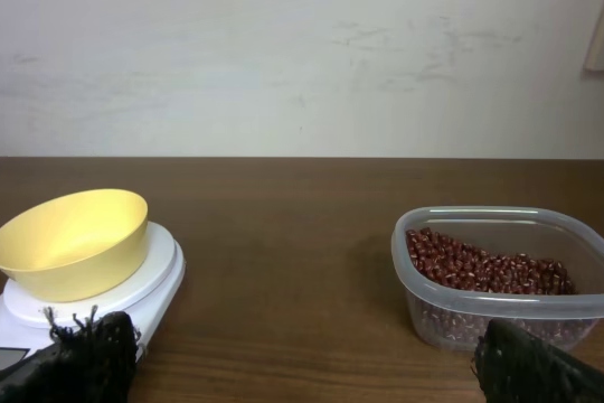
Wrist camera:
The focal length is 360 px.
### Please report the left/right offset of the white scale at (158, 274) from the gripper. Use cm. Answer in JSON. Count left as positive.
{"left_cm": 13.6}

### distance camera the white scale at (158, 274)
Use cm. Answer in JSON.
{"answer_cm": 31.8}

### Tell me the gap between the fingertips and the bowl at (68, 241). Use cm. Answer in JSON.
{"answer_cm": 34.1}

